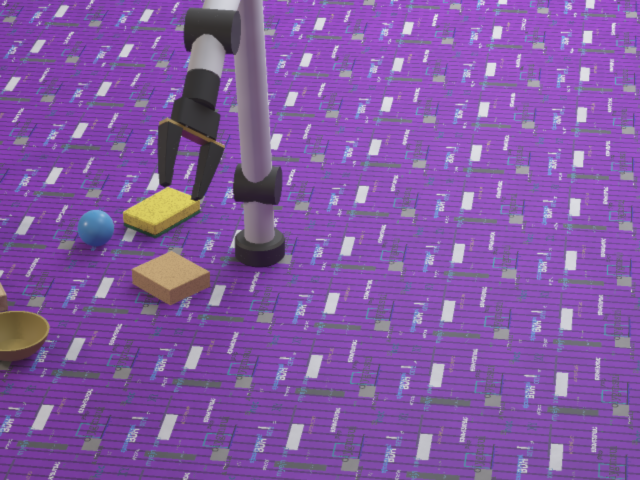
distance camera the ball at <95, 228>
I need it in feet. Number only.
9.9
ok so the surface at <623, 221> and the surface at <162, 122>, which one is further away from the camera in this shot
surface at <623, 221>
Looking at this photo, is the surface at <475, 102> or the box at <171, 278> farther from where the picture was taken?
surface at <475, 102>
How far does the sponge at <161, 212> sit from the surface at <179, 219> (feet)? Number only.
0.1
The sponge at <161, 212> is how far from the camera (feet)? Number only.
10.2
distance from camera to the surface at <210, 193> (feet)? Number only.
10.5
